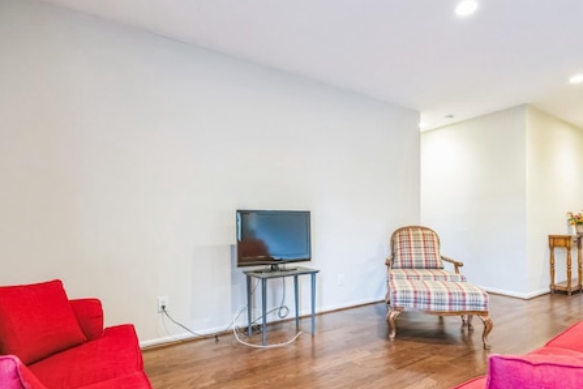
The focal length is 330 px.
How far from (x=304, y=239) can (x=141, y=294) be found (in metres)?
1.43

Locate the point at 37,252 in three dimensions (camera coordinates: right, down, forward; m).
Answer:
(-1.71, 0.40, 2.34)

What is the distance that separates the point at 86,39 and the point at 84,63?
177 millimetres

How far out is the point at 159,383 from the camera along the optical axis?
2.07m

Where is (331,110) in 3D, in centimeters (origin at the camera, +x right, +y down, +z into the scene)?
(46, -91, 373)

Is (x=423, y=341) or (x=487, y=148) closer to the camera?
(x=423, y=341)

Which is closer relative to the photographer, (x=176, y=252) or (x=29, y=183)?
(x=29, y=183)

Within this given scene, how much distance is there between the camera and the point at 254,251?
9.39 ft

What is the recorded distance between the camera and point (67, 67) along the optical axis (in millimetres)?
2532

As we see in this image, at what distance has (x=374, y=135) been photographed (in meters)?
4.06

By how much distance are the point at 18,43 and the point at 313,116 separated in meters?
2.37

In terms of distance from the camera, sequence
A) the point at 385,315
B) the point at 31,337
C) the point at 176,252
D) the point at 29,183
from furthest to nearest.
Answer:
the point at 385,315
the point at 176,252
the point at 29,183
the point at 31,337

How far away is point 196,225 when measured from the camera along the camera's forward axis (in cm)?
288

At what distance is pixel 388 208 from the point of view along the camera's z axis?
4.09 meters

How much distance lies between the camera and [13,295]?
1536 mm

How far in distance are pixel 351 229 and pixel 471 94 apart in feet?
7.06

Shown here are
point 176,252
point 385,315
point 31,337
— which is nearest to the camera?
point 31,337

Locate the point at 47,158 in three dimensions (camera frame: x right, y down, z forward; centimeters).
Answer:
(-166, -23, 242)

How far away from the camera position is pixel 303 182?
347 cm

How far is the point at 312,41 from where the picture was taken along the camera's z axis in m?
2.88

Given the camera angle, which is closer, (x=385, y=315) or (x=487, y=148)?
(x=385, y=315)

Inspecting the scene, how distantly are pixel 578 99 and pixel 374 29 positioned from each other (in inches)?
125

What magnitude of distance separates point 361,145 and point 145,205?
2.43 meters
